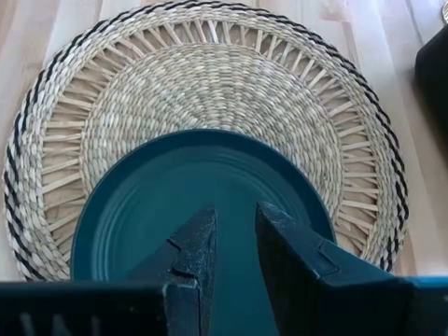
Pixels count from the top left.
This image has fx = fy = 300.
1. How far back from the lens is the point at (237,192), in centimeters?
26.6
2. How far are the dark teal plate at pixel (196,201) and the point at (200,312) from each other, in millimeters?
193
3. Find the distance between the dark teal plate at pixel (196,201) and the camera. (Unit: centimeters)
26.1
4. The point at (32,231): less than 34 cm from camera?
yes
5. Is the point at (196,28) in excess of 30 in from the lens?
no
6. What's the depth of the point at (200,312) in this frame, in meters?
0.068
